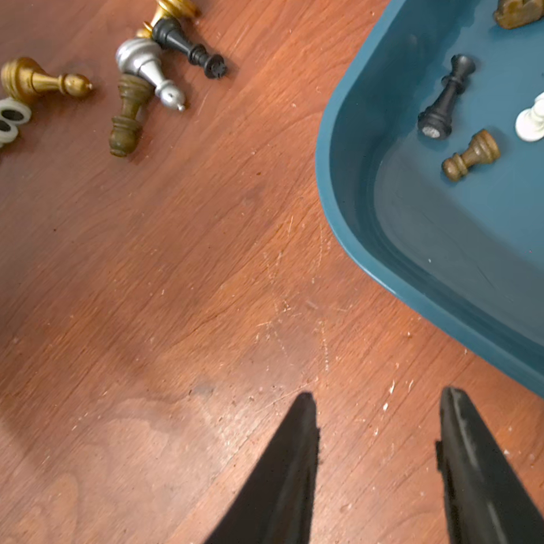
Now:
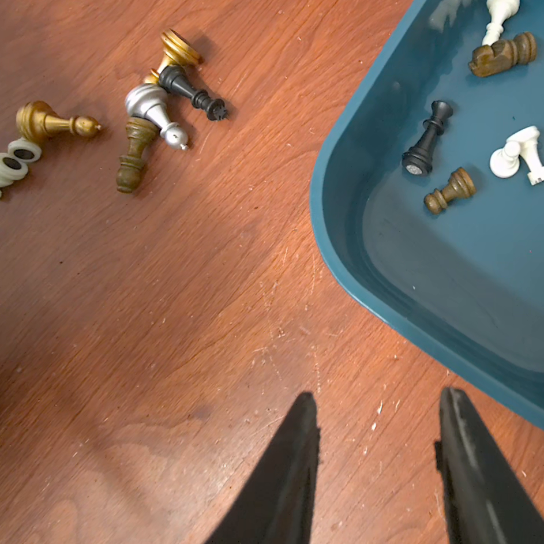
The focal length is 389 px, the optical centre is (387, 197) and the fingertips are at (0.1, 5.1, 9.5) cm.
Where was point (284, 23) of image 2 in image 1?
out of view
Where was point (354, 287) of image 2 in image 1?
[365, 259]
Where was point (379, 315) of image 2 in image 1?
[392, 290]
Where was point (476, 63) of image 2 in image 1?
[502, 12]
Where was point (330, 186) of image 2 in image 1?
[338, 149]
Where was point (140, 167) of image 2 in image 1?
[134, 129]
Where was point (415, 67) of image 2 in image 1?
[432, 18]
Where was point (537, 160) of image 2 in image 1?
out of view
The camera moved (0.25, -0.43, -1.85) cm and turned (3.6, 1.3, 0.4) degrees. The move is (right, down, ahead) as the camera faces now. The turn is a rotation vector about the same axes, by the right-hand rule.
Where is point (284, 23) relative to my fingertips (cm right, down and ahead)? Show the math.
Match in image 1: out of view, so can't triangulate
Depth ≈ 26.7 cm
Right of the camera ≈ -7.1 cm
Down from the camera ≈ -11.1 cm
Offset = (right, down, depth) - fingertips = (-7.1, -11.1, 26.7) - (0.1, 5.1, 9.5) = (-7.2, -16.2, 17.2) cm
Would the fingertips close on that exact spot? no
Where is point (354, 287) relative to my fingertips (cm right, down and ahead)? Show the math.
Match in image 1: (365, 259)
Lens distortion: small
Without the rotation = (365, 259) rotated by (-3.6, -1.3, -0.4) degrees = (356, 285)
Parallax in x = 356 - 354 = 2 px, too small to triangulate
Depth ≈ 14.8 cm
Right of the camera ≈ -1.3 cm
Down from the camera ≈ 3.2 cm
Offset = (right, down, depth) - fingertips = (-1.3, 3.2, 14.8) - (0.1, 5.1, 9.5) = (-1.4, -1.9, 5.3) cm
Would the fingertips close on that exact spot? no
